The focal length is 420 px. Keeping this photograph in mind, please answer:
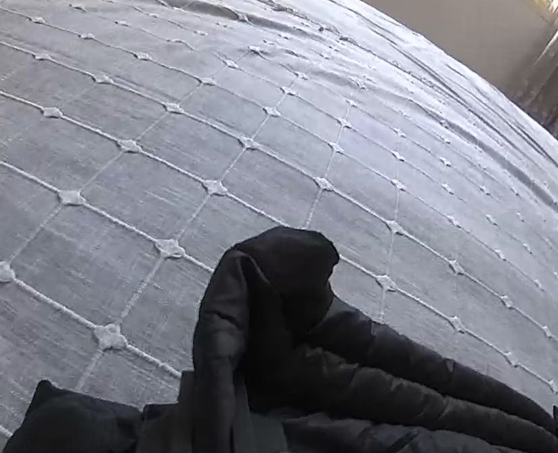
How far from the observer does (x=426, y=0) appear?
5.811ft

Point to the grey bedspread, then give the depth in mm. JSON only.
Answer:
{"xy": [24, 160], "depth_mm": 232}

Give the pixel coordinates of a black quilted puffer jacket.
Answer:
(465, 436)

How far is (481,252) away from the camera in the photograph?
383 millimetres

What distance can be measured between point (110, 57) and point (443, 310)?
36.7 cm

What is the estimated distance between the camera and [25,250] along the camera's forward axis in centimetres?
19.1

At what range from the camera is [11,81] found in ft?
0.92

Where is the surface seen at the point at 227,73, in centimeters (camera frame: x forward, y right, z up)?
(41.0, -4.8, 16.0)

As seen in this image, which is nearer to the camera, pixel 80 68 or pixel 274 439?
pixel 274 439

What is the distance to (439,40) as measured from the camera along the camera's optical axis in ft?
6.08

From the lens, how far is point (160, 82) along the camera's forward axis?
1.159 feet

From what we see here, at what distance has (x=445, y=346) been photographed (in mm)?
276

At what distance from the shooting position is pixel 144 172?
0.878 ft

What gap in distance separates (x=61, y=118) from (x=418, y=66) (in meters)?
0.74

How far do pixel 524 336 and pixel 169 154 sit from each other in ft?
1.13

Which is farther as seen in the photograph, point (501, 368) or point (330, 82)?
point (330, 82)

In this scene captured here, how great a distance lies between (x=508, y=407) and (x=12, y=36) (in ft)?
1.71

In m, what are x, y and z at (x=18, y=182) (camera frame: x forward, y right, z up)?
(0.218, -0.156, 0.032)
